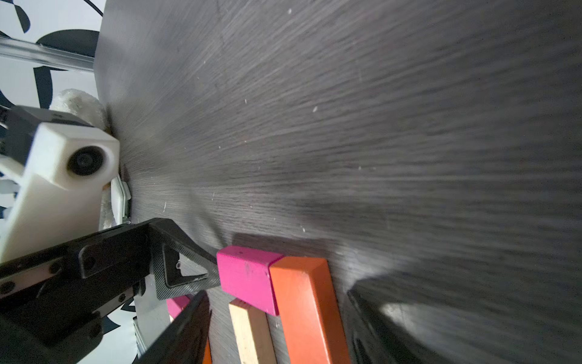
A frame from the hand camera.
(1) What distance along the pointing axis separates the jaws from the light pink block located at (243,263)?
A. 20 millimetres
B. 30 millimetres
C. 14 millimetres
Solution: B. 30 millimetres
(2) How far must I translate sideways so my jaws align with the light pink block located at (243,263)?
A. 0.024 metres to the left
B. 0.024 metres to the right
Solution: A. 0.024 metres to the left
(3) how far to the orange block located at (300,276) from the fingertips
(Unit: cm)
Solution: 1.3 centimetres
